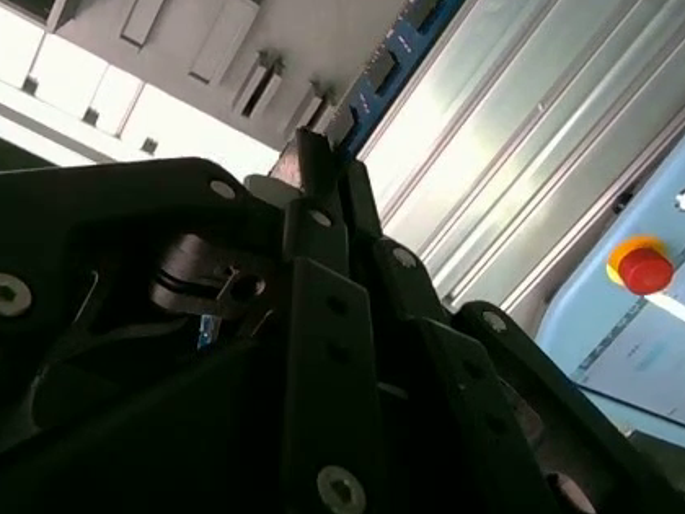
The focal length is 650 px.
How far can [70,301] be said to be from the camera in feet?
0.244

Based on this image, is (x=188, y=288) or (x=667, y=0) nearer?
(x=188, y=288)

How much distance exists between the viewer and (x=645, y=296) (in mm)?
450

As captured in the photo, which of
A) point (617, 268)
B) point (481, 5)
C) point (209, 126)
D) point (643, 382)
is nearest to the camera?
point (481, 5)

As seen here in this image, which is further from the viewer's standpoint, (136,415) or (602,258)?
(602,258)

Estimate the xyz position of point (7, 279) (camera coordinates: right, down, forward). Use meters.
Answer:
(-0.038, 0.003, 0.070)

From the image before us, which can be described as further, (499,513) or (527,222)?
(527,222)

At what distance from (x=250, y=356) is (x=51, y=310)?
27mm

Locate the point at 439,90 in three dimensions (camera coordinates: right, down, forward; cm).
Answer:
(5.8, -10.1, 39.4)

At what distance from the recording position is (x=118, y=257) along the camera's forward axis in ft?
0.317

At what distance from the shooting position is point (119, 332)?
0.318 ft

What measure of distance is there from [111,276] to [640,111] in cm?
39.6

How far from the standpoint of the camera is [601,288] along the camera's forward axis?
17.29 inches

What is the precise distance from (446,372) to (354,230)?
4.7 cm

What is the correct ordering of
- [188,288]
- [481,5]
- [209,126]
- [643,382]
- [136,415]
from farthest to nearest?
[643,382]
[209,126]
[481,5]
[188,288]
[136,415]

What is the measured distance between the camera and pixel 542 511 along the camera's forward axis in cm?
7.9

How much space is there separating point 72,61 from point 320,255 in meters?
0.318

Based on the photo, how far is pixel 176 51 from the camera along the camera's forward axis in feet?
1.176

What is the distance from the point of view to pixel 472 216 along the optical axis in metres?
0.444

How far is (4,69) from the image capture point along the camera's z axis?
36.1cm

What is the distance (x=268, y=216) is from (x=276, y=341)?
3.6cm

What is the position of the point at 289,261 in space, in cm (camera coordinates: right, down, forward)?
(-0.9, 0.1, 10.3)

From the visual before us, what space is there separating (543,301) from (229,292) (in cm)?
40.8
